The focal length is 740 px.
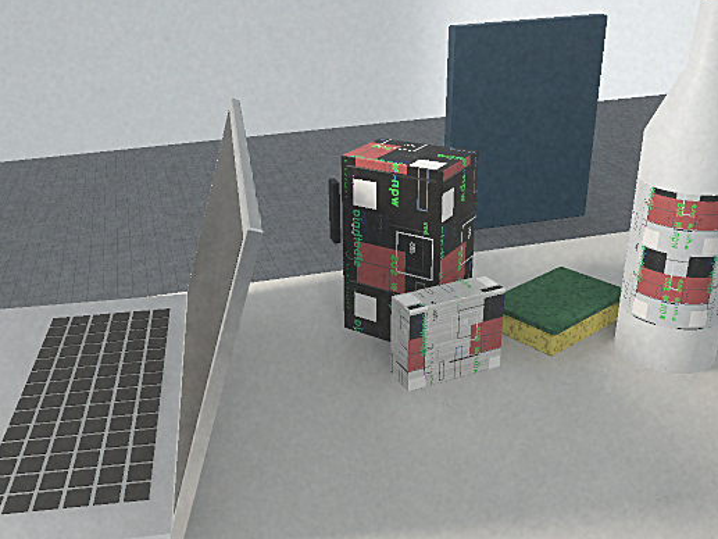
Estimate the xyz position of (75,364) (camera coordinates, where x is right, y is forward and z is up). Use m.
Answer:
(-0.239, 0.607, -0.081)

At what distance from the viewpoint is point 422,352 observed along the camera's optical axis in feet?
1.926

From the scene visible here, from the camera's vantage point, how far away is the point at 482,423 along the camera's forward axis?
1.841ft

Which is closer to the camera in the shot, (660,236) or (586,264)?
(660,236)

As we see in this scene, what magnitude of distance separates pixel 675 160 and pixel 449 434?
257 millimetres

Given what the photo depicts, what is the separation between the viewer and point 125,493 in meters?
0.466

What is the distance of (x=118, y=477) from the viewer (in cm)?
48.0

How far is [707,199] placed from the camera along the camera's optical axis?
22.13 inches

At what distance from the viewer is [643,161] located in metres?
0.588

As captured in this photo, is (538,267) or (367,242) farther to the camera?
(538,267)

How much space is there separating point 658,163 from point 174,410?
405mm

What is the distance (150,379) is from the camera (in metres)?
0.585

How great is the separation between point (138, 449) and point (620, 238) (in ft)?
1.993

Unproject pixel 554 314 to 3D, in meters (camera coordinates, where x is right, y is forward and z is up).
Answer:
(0.166, 0.658, -0.038)

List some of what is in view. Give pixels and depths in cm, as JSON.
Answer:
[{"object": "laptop", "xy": [59, 421], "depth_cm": 53.5}, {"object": "bottle", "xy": [692, 195], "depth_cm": 56.3}, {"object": "box", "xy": [446, 331], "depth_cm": 59.0}]

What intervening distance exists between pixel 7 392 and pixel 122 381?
9.2cm

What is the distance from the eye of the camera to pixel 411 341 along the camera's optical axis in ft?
1.895

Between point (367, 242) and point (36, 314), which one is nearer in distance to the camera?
point (367, 242)
